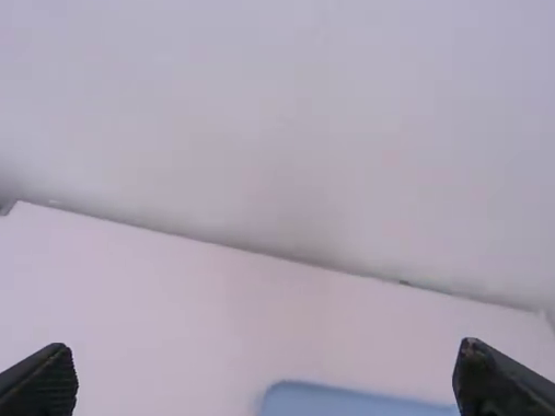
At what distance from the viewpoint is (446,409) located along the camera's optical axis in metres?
0.489

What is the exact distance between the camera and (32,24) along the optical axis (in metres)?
0.403

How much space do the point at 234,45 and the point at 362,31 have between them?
125mm

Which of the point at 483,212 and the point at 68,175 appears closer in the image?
the point at 68,175

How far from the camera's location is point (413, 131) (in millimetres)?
487

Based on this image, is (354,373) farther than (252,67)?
Yes

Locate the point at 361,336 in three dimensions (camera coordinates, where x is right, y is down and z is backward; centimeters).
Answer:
(10.4, 15.9, -53.3)

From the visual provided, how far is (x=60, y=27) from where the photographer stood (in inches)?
15.96

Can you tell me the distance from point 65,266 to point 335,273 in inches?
13.60

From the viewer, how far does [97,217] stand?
0.563m

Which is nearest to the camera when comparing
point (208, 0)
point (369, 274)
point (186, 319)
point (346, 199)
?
point (208, 0)

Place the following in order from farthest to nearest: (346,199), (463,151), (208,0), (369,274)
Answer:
1. (369,274)
2. (346,199)
3. (463,151)
4. (208,0)

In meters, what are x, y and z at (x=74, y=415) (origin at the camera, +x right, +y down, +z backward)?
(-0.176, 0.180, -0.363)

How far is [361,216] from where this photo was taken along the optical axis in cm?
56.7

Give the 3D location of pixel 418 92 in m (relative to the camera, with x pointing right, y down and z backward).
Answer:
(0.148, -0.122, -0.456)

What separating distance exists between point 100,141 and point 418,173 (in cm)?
37.9

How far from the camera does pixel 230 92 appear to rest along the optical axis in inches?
17.81

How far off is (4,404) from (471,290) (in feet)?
2.280

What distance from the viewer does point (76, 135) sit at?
0.483 metres

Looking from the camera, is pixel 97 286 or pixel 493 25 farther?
pixel 97 286

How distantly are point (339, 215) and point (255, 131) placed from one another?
0.164 m

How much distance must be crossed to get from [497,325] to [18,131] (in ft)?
2.248

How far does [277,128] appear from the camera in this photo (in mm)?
481
